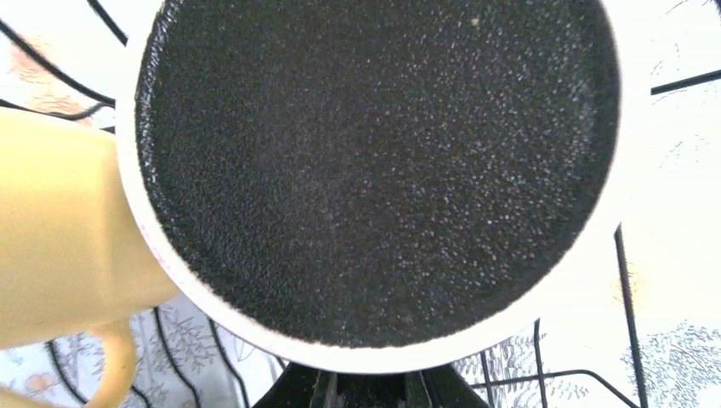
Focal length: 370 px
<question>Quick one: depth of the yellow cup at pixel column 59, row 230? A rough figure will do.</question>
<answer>10 cm.</answer>
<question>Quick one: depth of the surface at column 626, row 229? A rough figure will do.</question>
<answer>21 cm.</answer>
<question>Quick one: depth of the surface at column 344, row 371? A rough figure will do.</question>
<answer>6 cm.</answer>
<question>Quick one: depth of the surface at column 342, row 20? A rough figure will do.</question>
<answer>7 cm.</answer>
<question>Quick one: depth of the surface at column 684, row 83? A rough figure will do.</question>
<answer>20 cm.</answer>
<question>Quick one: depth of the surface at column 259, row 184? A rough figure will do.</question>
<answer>7 cm.</answer>
